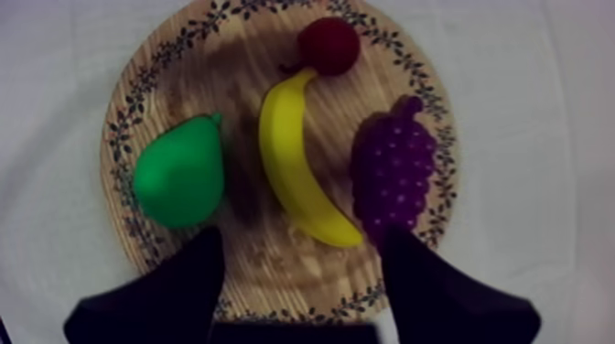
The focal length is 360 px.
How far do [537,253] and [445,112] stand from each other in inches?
9.08

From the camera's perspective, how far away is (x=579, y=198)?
391 mm

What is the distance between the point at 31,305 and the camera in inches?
8.73

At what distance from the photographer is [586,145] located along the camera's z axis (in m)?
0.390

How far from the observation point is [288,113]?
0.248m

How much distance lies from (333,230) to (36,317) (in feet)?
0.913

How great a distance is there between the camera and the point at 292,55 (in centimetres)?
27.7

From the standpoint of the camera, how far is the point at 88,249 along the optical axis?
238 mm

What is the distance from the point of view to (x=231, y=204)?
27.0 centimetres

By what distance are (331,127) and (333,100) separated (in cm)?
2.3

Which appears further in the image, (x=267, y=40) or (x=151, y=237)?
(x=267, y=40)

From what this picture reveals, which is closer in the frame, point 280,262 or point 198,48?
point 198,48

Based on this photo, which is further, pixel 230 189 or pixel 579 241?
pixel 579 241

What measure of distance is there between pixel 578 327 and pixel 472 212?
0.349 m

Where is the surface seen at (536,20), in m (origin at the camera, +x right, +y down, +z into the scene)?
(0.277, -0.193, 0.357)

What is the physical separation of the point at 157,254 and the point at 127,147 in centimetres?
8.4

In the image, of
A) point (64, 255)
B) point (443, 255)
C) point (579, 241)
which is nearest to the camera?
point (64, 255)

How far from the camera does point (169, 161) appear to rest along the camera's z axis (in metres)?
0.208

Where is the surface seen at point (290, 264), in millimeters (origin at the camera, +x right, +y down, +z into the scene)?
(-22, 75, 283)

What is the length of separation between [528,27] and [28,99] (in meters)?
0.525

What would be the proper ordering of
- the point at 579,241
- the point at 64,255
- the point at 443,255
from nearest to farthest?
the point at 64,255 < the point at 443,255 < the point at 579,241

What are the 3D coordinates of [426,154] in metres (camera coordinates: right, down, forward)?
(0.082, -0.014, 0.260)

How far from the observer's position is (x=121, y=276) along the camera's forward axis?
24.6cm
